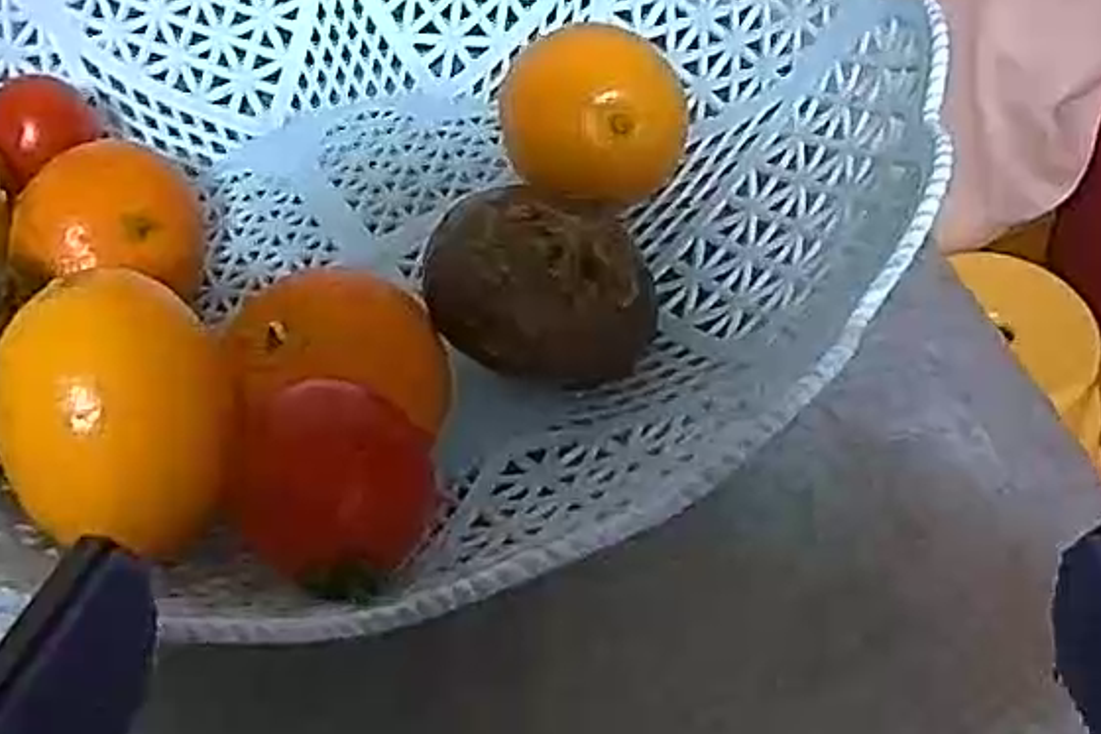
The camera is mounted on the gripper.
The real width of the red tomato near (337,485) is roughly 3.0 centimetres.
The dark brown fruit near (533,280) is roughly 4.0 centimetres across.
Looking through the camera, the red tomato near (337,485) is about 15.6 centimetres away.
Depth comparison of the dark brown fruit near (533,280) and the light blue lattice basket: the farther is the light blue lattice basket.
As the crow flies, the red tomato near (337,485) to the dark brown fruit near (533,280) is 5.5 centimetres.
